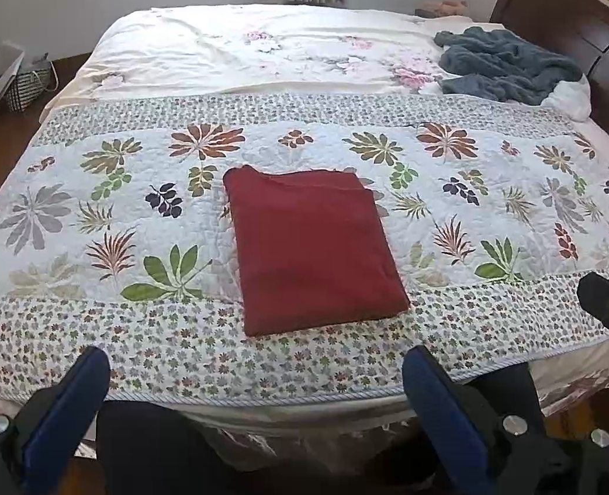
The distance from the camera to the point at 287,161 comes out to 28.7 in.
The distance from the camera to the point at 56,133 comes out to 29.1 in.
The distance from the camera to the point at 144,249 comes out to 21.1 in.
